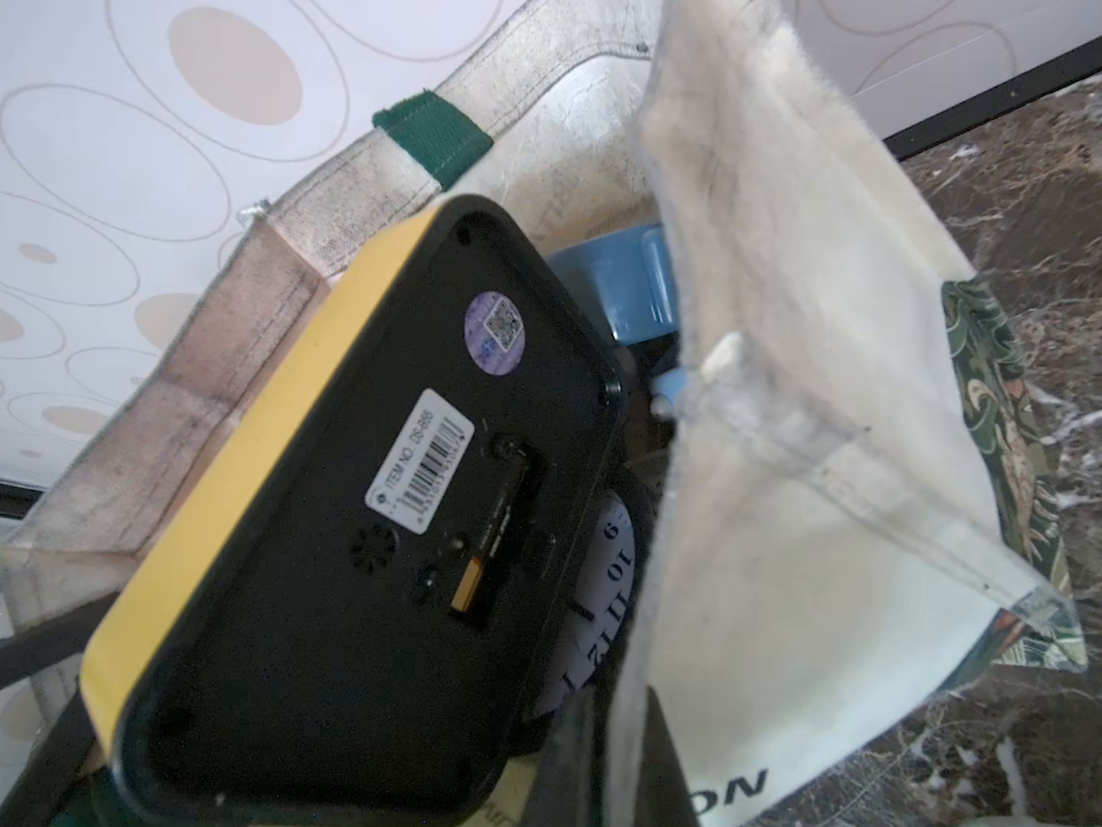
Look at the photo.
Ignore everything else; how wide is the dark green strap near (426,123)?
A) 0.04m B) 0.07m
A)
